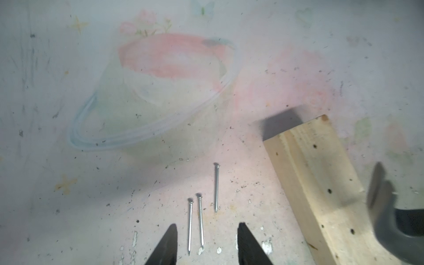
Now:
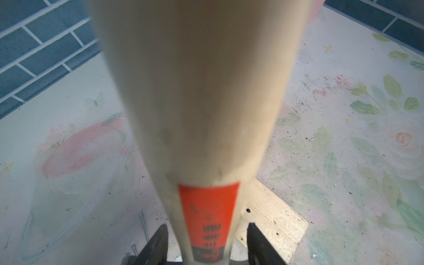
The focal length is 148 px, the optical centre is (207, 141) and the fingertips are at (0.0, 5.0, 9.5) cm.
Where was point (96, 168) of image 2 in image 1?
[182, 88]
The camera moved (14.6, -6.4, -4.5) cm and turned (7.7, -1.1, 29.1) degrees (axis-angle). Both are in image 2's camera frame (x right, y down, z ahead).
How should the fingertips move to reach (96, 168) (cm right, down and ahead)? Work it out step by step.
Match in image 1: (182, 88)
Lens distortion: small
Corrected for the turn = (182, 88) rotated by (-7.7, 1.1, -29.1) degrees = (169, 126)
Parallax in x = 169 - 96 = 73 px
Pixels from centre = 169 - 207 = -38 px
Depth = (focal length × move right - pixels from centre × move ahead) / parallax = (148 × 14.6 - (-38) × (-4.5)) / 73 = (2160.8 - 171) / 73 = 1989.8 / 73 = 27.3 cm
Right of the camera ≈ -20.3 cm
Down from the camera ≈ 4.6 cm
From the fingertips = (right, down, depth) - fingertips = (-20.3, 4.6, 27.3) - (0.0, 5.0, 9.5) = (-20.3, -0.4, 17.8) cm
Is that point where the fingertips would close? no
